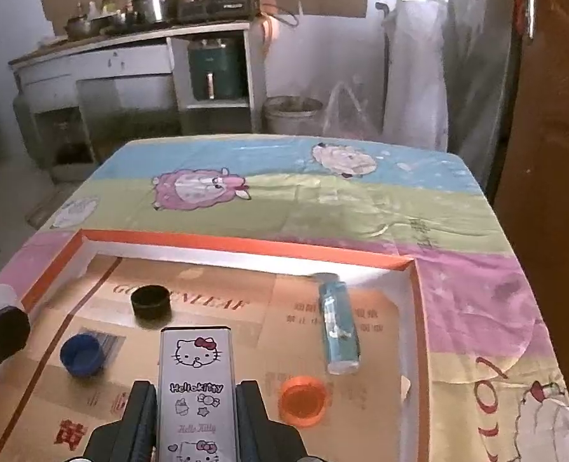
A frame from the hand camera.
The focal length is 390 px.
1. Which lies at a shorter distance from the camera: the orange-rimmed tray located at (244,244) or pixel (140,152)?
orange-rimmed tray located at (244,244)
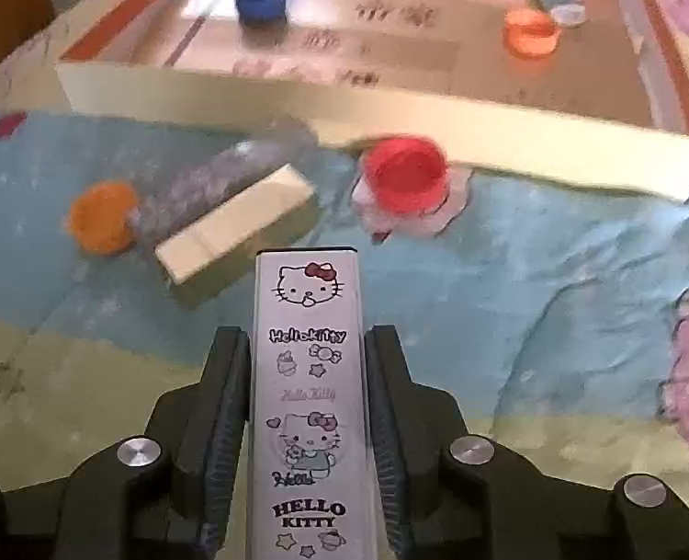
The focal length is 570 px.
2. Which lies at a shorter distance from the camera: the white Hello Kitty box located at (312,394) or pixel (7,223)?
white Hello Kitty box located at (312,394)
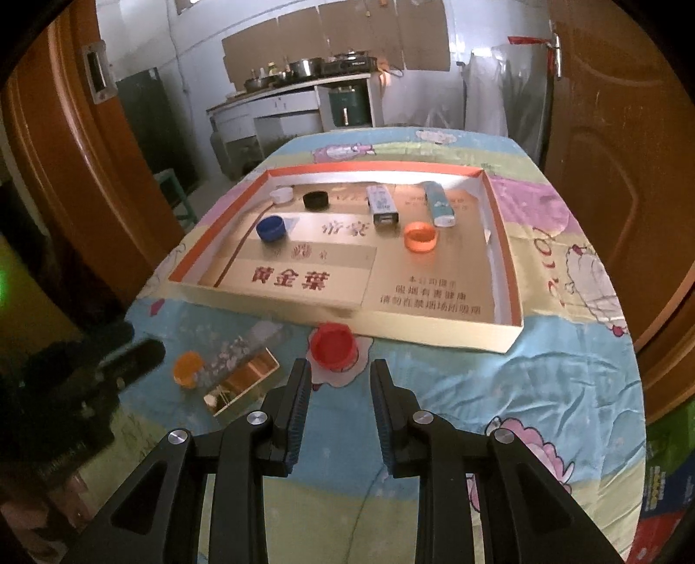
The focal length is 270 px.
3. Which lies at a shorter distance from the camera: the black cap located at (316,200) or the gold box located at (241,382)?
gold box
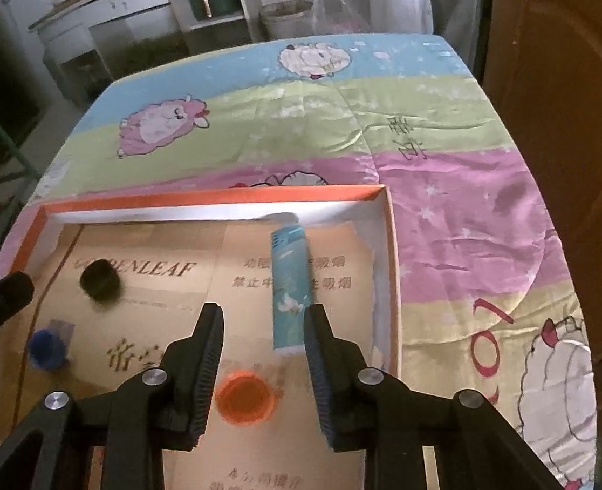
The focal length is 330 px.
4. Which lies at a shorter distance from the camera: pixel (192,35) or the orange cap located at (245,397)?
orange cap located at (245,397)
